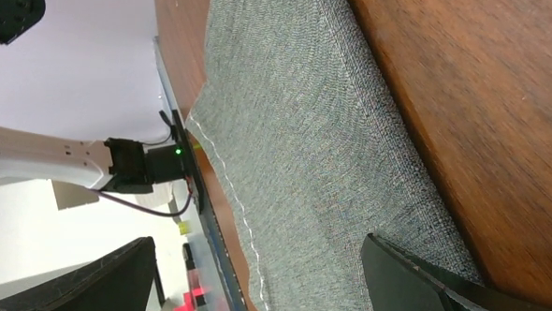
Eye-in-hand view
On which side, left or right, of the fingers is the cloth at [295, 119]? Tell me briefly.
To center on the cloth at [295, 119], the arm must translate right.

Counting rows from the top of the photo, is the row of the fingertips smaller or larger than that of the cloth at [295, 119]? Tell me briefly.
The row number is larger for the fingertips.

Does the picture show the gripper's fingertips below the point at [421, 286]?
No.

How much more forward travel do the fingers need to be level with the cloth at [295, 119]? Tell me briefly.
Looking down the gripper's axis, the fingertips are behind the cloth at [295, 119] by 69mm.

